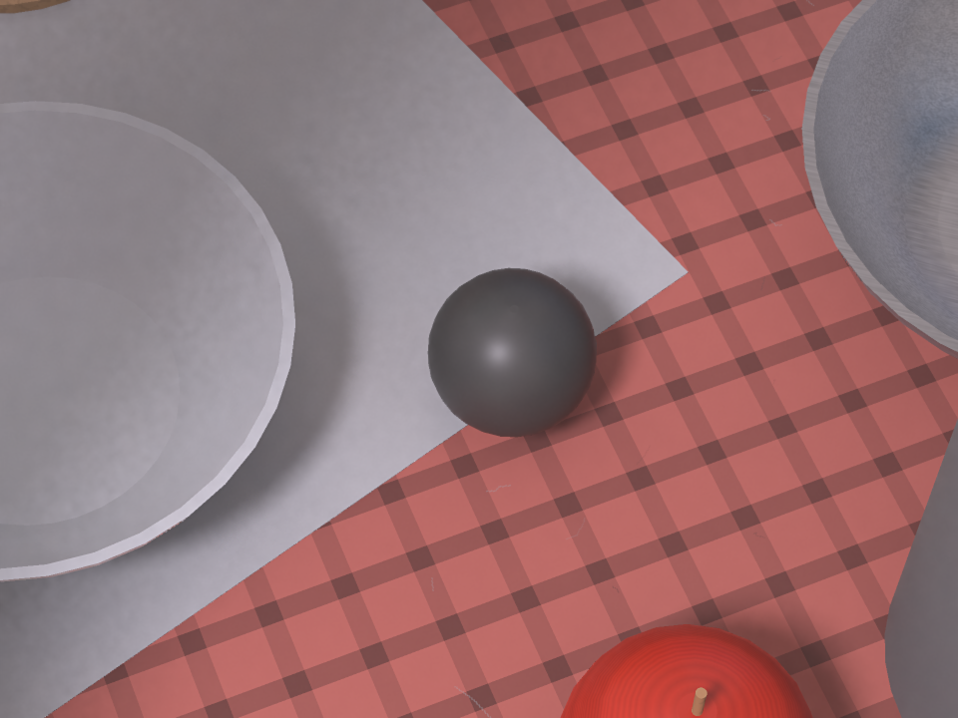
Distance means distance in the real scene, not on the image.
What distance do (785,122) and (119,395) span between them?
0.656 feet

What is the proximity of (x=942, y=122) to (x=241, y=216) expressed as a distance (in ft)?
0.646

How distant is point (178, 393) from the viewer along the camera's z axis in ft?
2.143

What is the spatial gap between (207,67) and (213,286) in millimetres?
85

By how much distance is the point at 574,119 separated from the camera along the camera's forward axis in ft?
2.308

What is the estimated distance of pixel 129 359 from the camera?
658 mm

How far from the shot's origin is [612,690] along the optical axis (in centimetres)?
56.4

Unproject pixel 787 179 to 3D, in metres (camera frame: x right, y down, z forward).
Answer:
(0.085, -0.049, 0.694)

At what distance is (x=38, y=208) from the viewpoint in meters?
0.667

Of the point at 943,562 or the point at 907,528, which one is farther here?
the point at 907,528

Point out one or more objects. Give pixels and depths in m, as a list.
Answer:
- ball (512, 352): 0.619 m

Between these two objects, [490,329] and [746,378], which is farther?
[746,378]

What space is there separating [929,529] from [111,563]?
0.205 meters

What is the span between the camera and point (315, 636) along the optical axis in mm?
625

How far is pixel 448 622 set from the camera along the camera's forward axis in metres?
0.627

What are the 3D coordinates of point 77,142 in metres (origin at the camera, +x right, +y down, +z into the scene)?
(-0.105, -0.056, 0.659)

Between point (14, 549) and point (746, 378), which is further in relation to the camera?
point (746, 378)

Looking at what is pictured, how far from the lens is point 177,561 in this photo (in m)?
0.634
